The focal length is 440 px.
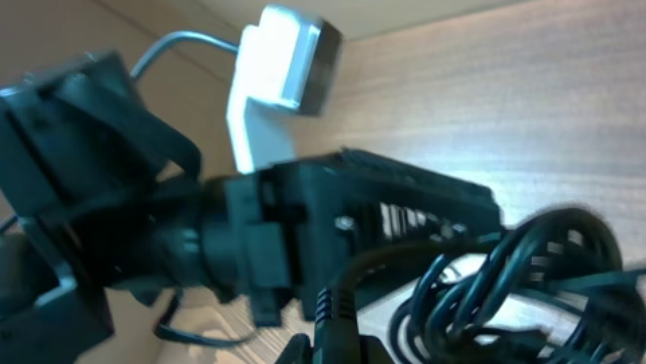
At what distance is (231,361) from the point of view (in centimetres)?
71.2

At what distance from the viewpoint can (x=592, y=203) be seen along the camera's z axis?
40.5 centimetres

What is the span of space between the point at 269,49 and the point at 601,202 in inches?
14.41

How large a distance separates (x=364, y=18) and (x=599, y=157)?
18.05 inches

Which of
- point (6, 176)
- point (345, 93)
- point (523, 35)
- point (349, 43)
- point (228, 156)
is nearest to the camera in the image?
point (6, 176)

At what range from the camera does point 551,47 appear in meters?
0.505

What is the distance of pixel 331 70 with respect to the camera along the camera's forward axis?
7.89 inches

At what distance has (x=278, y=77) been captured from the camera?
0.184 m

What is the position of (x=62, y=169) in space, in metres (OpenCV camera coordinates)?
(-0.114, -0.005, 0.194)

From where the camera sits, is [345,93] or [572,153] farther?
[345,93]

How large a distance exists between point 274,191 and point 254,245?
2.3 centimetres

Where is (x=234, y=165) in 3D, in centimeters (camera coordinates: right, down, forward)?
(-19.2, -3.4, 95.8)

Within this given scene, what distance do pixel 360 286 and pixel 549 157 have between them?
0.369m

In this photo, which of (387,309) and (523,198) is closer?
(523,198)

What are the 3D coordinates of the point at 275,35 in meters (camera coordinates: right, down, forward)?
(-0.019, -0.061, 0.183)

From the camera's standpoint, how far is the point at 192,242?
20.3cm

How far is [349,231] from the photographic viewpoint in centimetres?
17.4

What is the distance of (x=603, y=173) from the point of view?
0.408 m

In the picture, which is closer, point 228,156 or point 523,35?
point 523,35

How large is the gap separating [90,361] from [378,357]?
0.912 m

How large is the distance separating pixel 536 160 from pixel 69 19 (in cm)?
77.2

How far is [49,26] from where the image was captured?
746 mm

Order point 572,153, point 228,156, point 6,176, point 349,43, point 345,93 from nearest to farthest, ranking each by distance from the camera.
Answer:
1. point 6,176
2. point 572,153
3. point 345,93
4. point 349,43
5. point 228,156
